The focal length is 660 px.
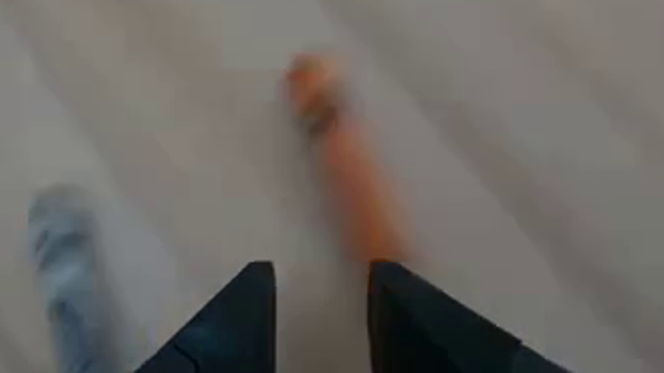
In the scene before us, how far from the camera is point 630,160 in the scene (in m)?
0.132

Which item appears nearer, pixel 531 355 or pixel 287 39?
pixel 531 355

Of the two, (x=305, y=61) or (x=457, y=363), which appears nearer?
(x=457, y=363)

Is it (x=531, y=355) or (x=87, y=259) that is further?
(x=87, y=259)

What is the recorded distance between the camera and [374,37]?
137 mm

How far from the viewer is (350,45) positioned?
0.136 meters

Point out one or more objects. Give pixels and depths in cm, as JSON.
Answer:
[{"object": "grey crayon", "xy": [73, 295], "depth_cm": 12.4}, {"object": "orange crayon", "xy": [346, 164], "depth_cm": 13.0}]

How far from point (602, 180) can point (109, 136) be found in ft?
0.320

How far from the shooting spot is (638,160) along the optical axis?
0.132m

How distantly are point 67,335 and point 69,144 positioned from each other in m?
0.039

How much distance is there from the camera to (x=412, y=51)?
0.136 meters

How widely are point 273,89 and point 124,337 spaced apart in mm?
57

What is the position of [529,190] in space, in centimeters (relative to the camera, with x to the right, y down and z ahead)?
(3.8, 0.1, 13.1)

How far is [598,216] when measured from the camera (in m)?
0.130

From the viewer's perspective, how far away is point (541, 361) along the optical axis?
0.240 feet

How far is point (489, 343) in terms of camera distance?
7.7 cm

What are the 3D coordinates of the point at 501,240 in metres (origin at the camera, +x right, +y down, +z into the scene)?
(0.032, 0.010, 0.128)
